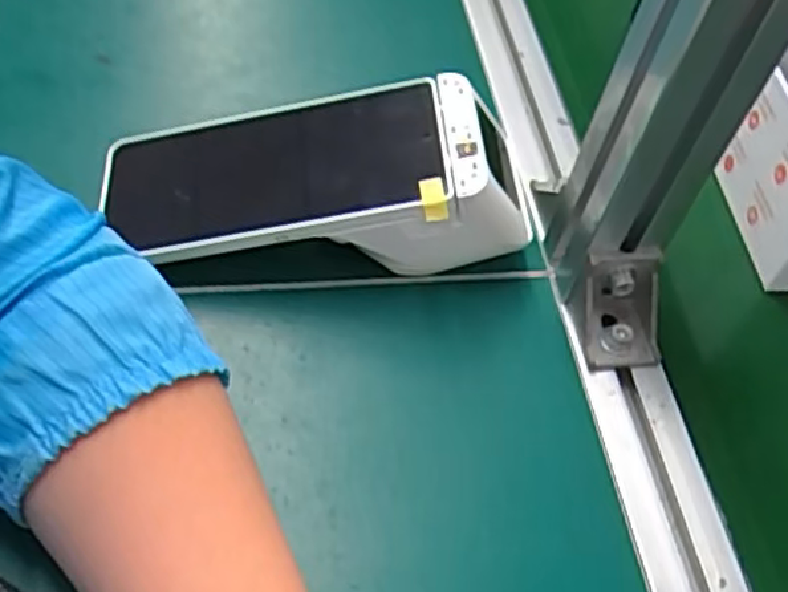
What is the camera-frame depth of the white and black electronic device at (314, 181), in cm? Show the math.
Edges: (110, 225), (507, 143)
Actual span across the line of sight ≈ 19.8 cm
Span in the image = √((507 - 110)² + (225 - 143)²) = 405 px
Focal length ≈ 850 px
Distance = focal length × actual span / span in the image = 850 × 19.8 / 405 = 41.6 cm
